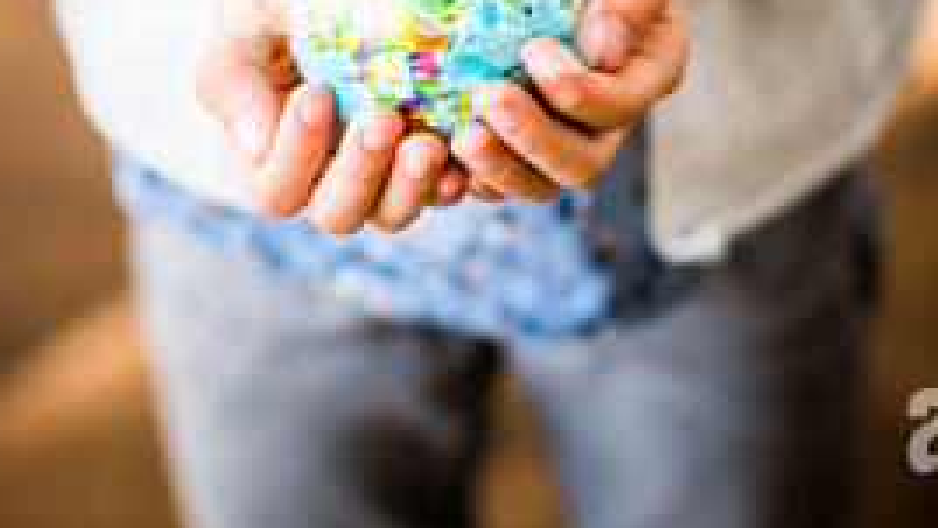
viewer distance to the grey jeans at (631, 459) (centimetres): 63.2
